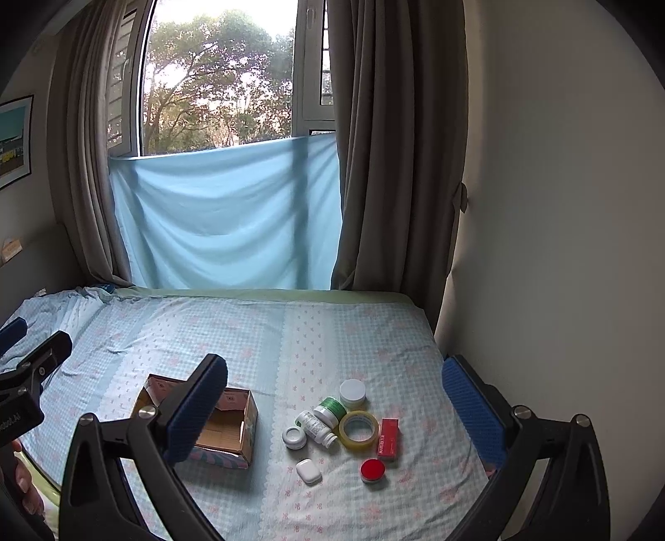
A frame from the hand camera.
In three-dimensional space, how far apart are the soft checked bed at pixel (291, 333) and the point at (512, 104)? In inches, please. Number only.
Answer:
40.9
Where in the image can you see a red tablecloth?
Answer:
Not in frame
Any tipped white plastic pill bottle in view?
Answer:
Yes
